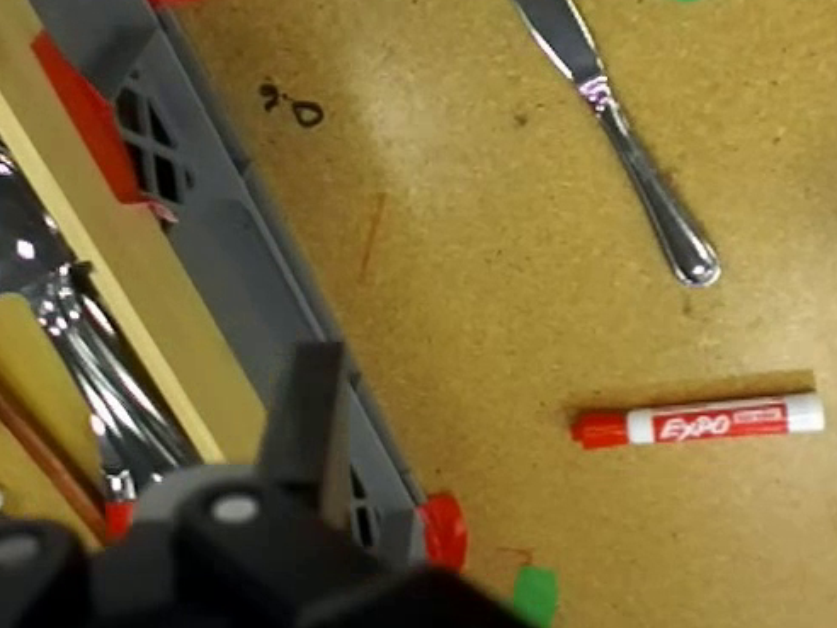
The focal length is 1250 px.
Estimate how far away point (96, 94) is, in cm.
44.9
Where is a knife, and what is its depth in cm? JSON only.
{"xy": [589, 72], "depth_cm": 54.0}
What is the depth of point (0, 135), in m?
0.413
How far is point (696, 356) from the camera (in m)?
0.626
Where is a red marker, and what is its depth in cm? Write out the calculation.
Pixel: (705, 422)
Edge pixels: (569, 432), (821, 411)
Apparent size = sqrt((821 - 569)^2 + (432 - 411)^2) = 253 px
Physical size ≈ 12.7 cm
Depth = focal length * physical size / apparent size = 1250 * 12.7 / 253 = 62.7 cm
